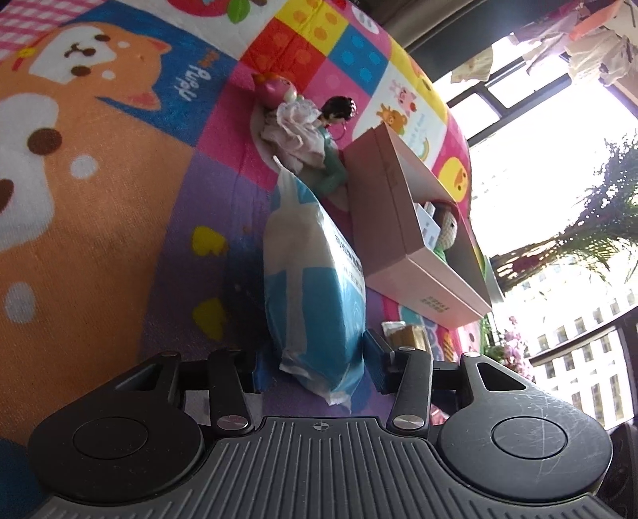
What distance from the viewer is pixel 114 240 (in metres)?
0.122

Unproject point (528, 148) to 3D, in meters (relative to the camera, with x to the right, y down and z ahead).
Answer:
(1.839, -1.013, 2.003)

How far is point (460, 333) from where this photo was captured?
0.409 m

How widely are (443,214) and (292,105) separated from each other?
222 millimetres

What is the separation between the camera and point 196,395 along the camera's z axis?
119 millimetres

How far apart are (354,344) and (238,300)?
0.076 m

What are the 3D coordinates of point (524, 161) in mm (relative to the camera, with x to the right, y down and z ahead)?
(1780, -887, 2034)

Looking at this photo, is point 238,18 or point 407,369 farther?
point 238,18

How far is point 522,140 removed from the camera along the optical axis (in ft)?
6.721

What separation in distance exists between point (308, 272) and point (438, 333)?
28.2 cm

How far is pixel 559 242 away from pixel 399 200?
68.21 inches

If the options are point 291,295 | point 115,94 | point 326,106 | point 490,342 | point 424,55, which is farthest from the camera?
point 490,342

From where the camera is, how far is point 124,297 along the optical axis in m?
0.116

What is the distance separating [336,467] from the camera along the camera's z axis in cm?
4.8

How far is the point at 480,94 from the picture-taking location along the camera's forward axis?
242.8cm

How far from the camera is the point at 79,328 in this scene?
0.307 feet

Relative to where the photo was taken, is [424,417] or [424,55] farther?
[424,55]

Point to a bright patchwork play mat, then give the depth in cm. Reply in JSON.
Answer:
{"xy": [119, 223], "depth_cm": 12.7}

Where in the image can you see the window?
(558, 151)
